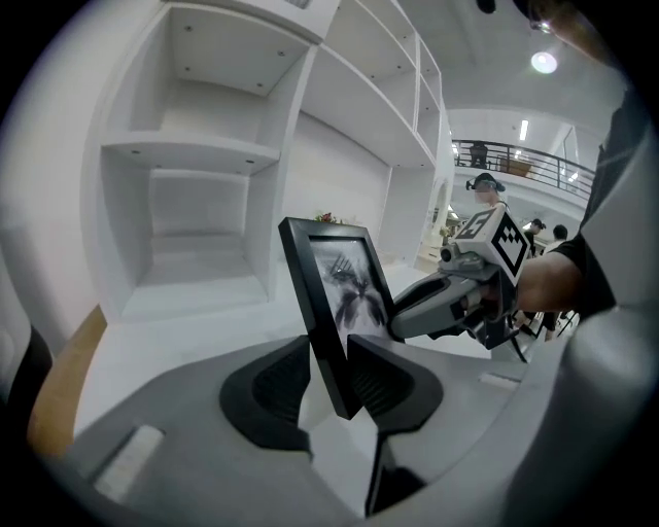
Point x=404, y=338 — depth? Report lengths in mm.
around 141 mm

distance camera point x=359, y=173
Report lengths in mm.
around 643 mm

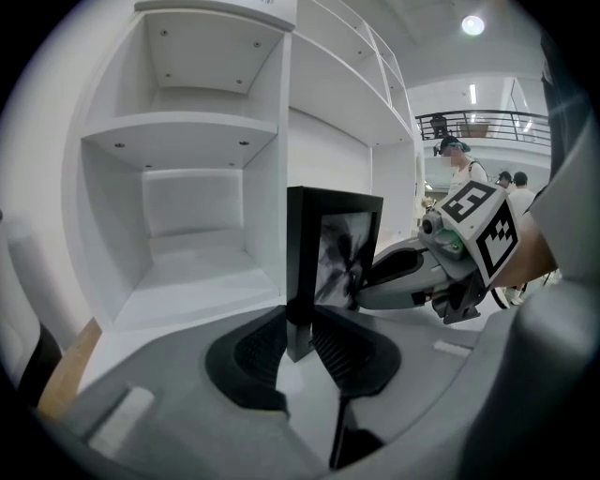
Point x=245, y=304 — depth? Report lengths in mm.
around 193 mm

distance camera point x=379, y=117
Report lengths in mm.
around 406 mm

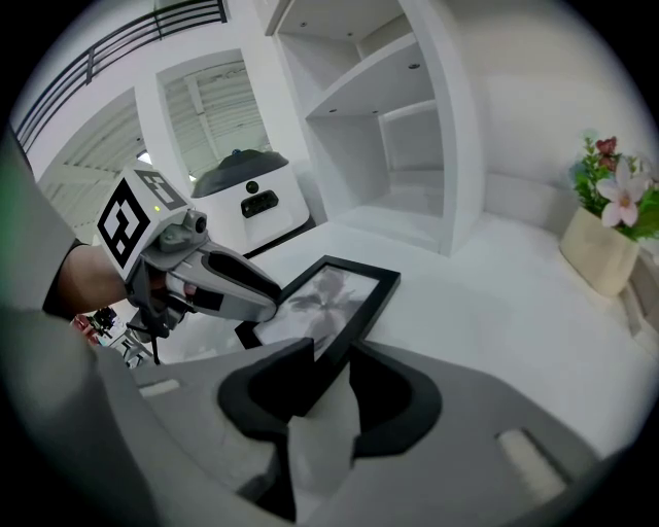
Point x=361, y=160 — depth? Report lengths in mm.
around 357 mm

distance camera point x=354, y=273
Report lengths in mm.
around 173 mm

